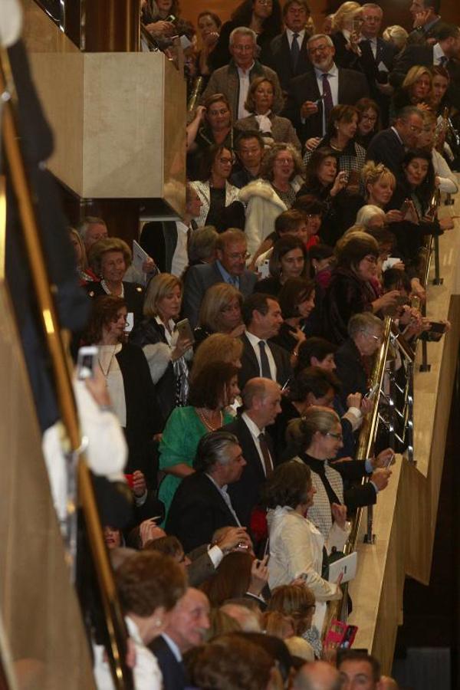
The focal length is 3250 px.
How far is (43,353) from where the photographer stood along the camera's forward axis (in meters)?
6.53

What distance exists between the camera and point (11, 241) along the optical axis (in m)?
6.43

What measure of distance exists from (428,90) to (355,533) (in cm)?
1151

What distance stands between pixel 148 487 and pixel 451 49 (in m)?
15.6

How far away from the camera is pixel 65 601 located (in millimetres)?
7180

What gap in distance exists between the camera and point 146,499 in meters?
14.5

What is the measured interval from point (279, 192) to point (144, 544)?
10.8m

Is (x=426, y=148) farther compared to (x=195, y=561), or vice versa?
(x=426, y=148)

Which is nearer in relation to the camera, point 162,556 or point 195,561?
point 162,556

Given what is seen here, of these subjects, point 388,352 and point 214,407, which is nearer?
point 214,407

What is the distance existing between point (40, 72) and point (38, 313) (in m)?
11.1

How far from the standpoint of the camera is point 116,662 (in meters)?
7.05

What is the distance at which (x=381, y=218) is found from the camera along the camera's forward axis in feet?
72.6

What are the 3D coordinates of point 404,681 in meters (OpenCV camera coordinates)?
(1.53, 2.95, 28.52)

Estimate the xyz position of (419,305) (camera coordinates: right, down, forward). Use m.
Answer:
(1.27, -0.26, 21.83)

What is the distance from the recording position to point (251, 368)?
17016 mm

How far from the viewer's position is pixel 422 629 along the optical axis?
2986 centimetres

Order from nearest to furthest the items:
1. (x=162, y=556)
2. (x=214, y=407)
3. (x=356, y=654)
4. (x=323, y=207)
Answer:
1. (x=162, y=556)
2. (x=356, y=654)
3. (x=214, y=407)
4. (x=323, y=207)

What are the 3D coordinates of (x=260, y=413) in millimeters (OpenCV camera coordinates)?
(139, 316, 14984)

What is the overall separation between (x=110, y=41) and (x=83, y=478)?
14.2 metres

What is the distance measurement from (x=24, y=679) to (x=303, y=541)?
22.3 ft

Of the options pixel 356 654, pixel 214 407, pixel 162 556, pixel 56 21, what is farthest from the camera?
pixel 56 21

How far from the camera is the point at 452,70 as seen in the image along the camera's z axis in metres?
30.4
